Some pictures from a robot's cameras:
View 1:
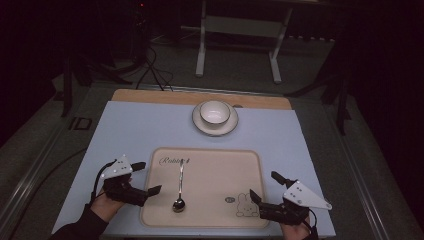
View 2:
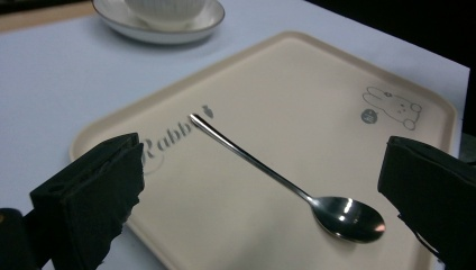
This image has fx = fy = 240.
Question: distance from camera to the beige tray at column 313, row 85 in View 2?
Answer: About 32.2 centimeters.

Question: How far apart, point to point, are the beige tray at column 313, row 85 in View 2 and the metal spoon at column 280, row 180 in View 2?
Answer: About 16.7 centimeters.

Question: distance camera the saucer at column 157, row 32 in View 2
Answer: About 29.6 centimeters.

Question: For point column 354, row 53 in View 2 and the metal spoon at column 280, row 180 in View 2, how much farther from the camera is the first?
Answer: About 20.6 centimeters.

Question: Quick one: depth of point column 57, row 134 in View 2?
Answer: About 20.7 centimeters.

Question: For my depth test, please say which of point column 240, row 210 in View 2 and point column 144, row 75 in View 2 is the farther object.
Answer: Point column 144, row 75 in View 2.

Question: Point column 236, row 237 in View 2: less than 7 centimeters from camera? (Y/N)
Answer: N.

